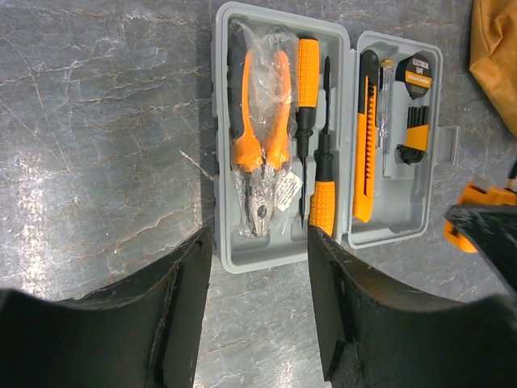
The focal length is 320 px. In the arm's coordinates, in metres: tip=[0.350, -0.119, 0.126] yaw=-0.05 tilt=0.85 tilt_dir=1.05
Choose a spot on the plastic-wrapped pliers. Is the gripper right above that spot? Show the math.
Plastic-wrapped pliers: pixel (261, 167)
Spot straight below the gripper: (192, 203)
Error right in the picture ≈ 0.050 m
Error up in the picture ≈ 0.028 m
Picture right, in the arm's axes = (cos(yaw), sin(yaw)) = (cos(-0.05), sin(-0.05)) = (0.999, -0.050)
Picture up, in the arm's axes = (-sin(yaw), cos(yaw)) = (0.050, 0.999)
Move = error right × picture right + error up × picture up = 0.050 × (0.999, -0.050) + 0.028 × (0.050, 0.999) = (0.051, 0.025) m
New position = tip + move = (0.350, -0.119) + (0.051, 0.025) = (0.401, -0.094) m
Distance to move = √(0.051² + 0.025²) = 0.057 m
Lined up (within 0.02 m)? 0.057 ≥ 0.02, so no
